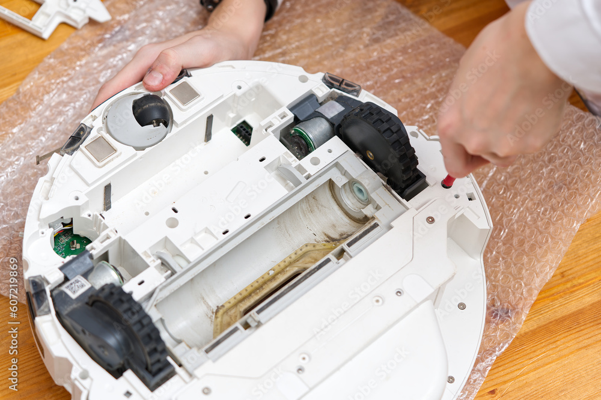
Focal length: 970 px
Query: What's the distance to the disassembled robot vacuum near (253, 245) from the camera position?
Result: Around 76.5 centimetres.
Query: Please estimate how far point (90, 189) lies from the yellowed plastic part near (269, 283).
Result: Around 15.5 centimetres.
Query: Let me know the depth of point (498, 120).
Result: Around 62.6 centimetres.
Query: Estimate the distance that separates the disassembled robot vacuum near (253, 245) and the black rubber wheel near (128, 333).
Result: Around 14.0 centimetres.
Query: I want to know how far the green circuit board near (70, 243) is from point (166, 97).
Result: Around 14.0 centimetres.
